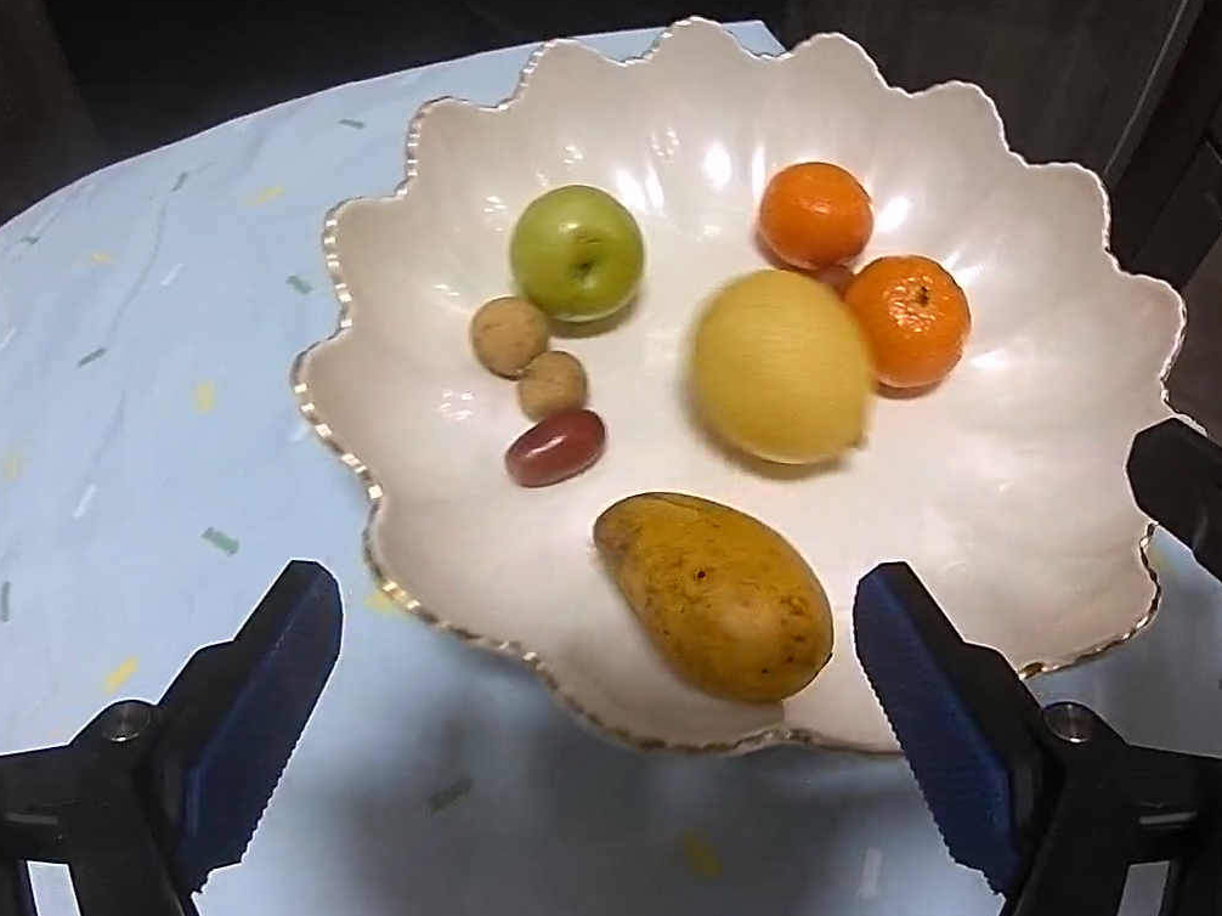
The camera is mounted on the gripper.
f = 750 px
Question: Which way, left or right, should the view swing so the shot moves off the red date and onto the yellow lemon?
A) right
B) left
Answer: A)

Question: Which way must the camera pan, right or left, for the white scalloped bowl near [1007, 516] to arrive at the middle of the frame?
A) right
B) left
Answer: A)

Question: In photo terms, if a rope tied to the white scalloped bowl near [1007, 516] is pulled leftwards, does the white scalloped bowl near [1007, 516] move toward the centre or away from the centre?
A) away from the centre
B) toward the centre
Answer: B)

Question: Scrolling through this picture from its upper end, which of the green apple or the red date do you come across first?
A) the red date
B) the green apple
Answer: B)

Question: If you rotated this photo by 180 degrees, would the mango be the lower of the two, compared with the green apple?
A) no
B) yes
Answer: A)

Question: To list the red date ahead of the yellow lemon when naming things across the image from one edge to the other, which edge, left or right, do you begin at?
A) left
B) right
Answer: A)

